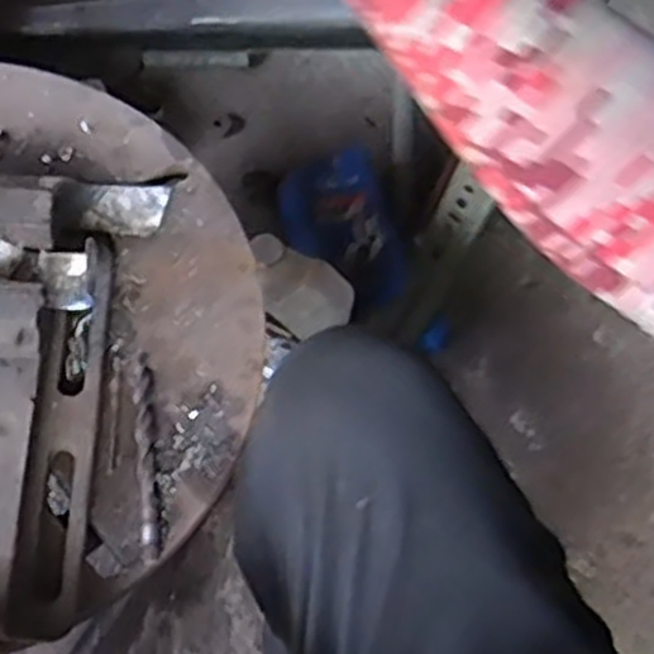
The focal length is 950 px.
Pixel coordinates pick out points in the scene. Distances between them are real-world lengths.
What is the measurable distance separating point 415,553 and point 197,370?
166 millimetres

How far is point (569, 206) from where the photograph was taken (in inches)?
14.55

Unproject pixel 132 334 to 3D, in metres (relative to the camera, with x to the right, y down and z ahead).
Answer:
(-0.117, 0.005, 0.564)

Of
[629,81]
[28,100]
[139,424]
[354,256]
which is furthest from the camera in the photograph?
[354,256]

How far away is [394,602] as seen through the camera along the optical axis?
48.4 cm

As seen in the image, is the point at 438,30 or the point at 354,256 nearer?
the point at 438,30

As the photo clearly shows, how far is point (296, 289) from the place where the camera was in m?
0.847

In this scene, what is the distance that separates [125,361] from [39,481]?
3.52 inches

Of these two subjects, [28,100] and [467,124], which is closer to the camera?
[467,124]

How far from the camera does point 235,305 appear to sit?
22.85 inches

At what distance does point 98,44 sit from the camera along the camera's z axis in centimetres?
117.9

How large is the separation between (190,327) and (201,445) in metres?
0.078

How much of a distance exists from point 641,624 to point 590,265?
0.718 metres

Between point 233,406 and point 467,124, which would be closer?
point 467,124

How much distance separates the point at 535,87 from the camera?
0.355 meters

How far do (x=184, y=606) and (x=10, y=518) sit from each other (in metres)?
0.461

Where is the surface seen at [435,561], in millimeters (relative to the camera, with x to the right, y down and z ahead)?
(54, 119, 490)

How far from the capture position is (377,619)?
0.484m

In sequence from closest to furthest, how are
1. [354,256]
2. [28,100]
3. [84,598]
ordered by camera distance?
[84,598] < [28,100] < [354,256]

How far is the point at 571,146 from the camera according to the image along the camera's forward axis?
0.358 metres

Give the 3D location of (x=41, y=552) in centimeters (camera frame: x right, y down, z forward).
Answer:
(-14.9, 11.7, 48.2)

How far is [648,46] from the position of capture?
0.359 m

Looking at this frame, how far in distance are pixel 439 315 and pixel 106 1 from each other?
1.921 feet
